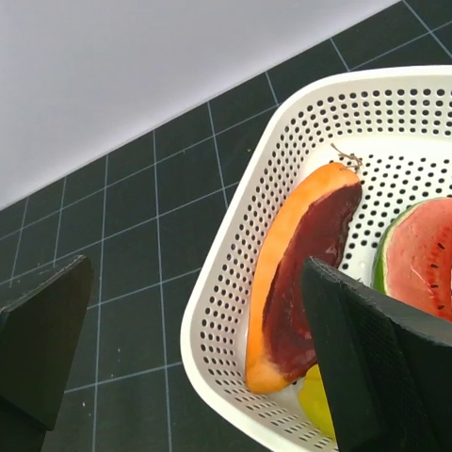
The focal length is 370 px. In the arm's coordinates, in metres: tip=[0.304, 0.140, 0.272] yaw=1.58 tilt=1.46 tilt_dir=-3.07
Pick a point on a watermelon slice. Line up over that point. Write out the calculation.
Watermelon slice: at (418, 245)
Spot straight below the gripper: (337, 377)
Gap right in the image: about 0.096 m
Gap up in the image: about 0.094 m
Image right, in the arm's axes = (cos(yaw), sin(yaw)) = (cos(1.58), sin(1.58)) = (-0.009, 1.000)
Image up, in the arm's axes = (-sin(yaw), cos(yaw)) = (-1.000, -0.009)
Move = gap right * image right + gap up * image up = 0.096 * (-0.009, 1.000) + 0.094 * (-1.000, -0.009) = (-0.095, 0.095) m
Target = tip + move = (0.304, 0.140) + (-0.095, 0.095) = (0.209, 0.235) m
Distance to move = sqrt((-0.095)^2 + 0.095^2) = 0.134 m
Lined up already (within 0.02 m)? 0.134 >= 0.02, so no
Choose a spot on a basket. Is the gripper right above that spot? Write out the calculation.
Basket: at (422, 126)
Spot straight below the gripper: (337, 377)
Gap right in the image: about 0.138 m
Gap up in the image: about 0.232 m
Image right, in the arm's axes = (cos(yaw), sin(yaw)) = (cos(1.58), sin(1.58)) = (-0.009, 1.000)
Image up, in the arm's axes = (-sin(yaw), cos(yaw)) = (-1.000, -0.009)
Move = gap right * image right + gap up * image up = 0.138 * (-0.009, 1.000) + 0.232 * (-1.000, -0.009) = (-0.233, 0.136) m
Target = tip + move = (0.304, 0.140) + (-0.233, 0.136) = (0.071, 0.276) m
Distance to move = sqrt((-0.233)^2 + 0.136^2) = 0.270 m
Lined up (within 0.02 m)? 0.270 >= 0.02, so no
